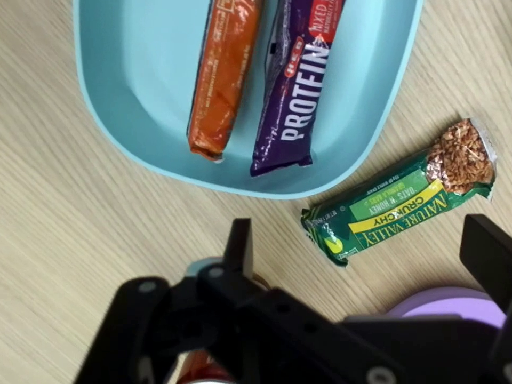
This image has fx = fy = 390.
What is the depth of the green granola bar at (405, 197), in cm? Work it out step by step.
Physical size ≈ 13.2 cm
Opposite edges: (319, 248), (494, 147)
Size in the image = √((494 − 319)² + (248 − 147)²) = 202 px
Distance = focal length × physical size ÷ size in the image = 390 × 13.2 ÷ 202 = 25.5 cm
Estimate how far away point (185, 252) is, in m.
0.313
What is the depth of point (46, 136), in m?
0.280
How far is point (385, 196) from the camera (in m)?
0.259
